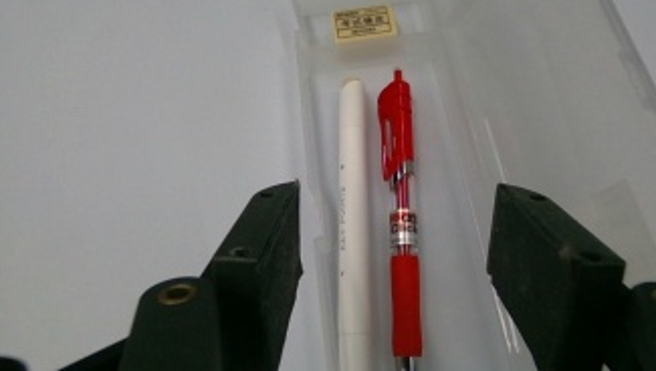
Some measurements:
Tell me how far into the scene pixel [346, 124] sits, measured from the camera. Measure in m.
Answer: 0.202 meters
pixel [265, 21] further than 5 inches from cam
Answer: yep
